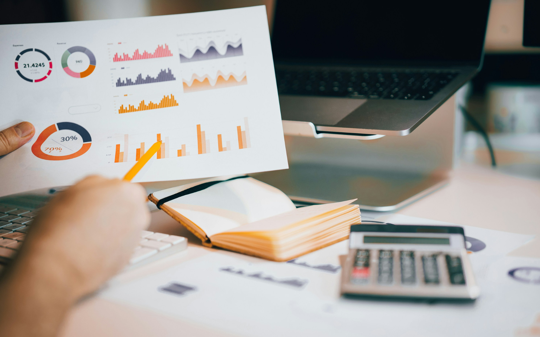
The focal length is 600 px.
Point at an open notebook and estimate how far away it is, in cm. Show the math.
Pixel: (255, 217)
Endpoints: (148, 197), (348, 232)
Size in pixels = sqrt((348 - 148)**2 + (232 - 197)**2) = 203 px
Physical size ~ 21.8 cm
Distance = focal length * physical size / size in pixels = 600 * 21.8 / 203 = 64.4 cm
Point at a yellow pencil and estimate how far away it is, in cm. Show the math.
Pixel: (142, 161)
Endpoints: (125, 180), (161, 140)
Size in pixels = sqrt((161 - 125)**2 + (180 - 140)**2) = 54 px
Physical size ~ 5.5 cm
Distance = focal length * physical size / size in pixels = 600 * 5.5 / 54 = 61.1 cm
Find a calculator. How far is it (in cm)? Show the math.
Pixel: (408, 262)
Endpoints: (342, 259), (471, 267)
Size in pixels = sqrt((471 - 342)**2 + (267 - 259)**2) = 129 px
Physical size ~ 11.4 cm
Distance = focal length * physical size / size in pixels = 600 * 11.4 / 129 = 53.0 cm
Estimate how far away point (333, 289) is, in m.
0.532
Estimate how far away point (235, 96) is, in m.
0.714
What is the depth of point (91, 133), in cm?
69.3
